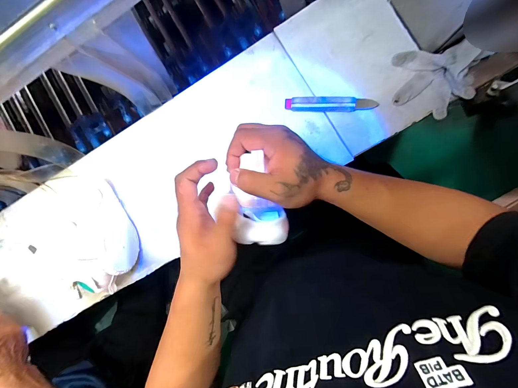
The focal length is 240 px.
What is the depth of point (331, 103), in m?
0.435
